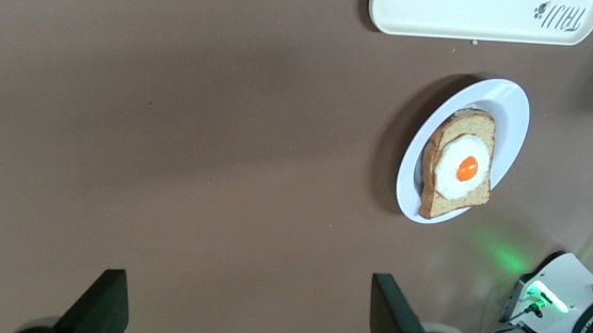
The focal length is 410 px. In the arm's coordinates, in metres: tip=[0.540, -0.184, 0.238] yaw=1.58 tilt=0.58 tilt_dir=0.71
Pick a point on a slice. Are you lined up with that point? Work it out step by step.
Slice: at (449, 188)
Where the gripper would land: (152, 84)
Gap right in the picture: about 0.344 m
Gap up in the picture: about -0.195 m
Picture right, in the arm's axes = (cos(yaw), sin(yaw)) = (cos(1.58), sin(1.58)) = (-0.009, 1.000)
Picture up, in the arm's axes = (-sin(yaw), cos(yaw)) = (-1.000, -0.009)
Move = gap right * picture right + gap up * picture up = 0.344 * (-0.009, 1.000) + (-0.195) * (-1.000, -0.009) = (0.192, 0.346) m
New position = tip + move = (0.540, -0.184) + (0.192, 0.346) = (0.732, 0.162) m
Distance to move = sqrt(0.192^2 + 0.346^2) = 0.396 m
Lined up (within 0.02 m)? 0.396 >= 0.02, so no
